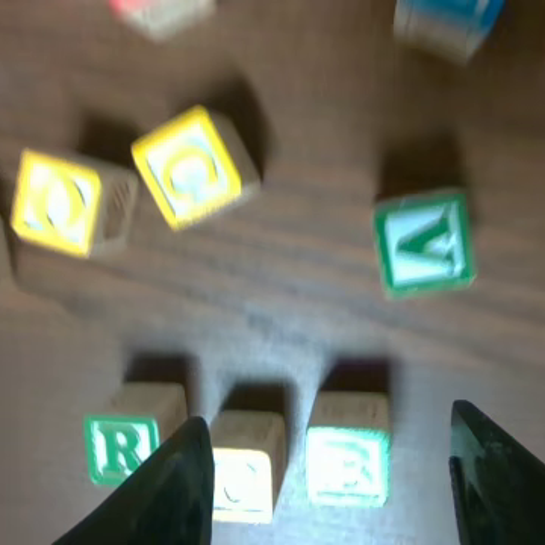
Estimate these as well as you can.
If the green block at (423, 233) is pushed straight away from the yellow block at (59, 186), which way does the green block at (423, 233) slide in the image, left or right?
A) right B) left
A) right
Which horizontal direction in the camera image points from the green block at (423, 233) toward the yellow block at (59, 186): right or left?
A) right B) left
B) left
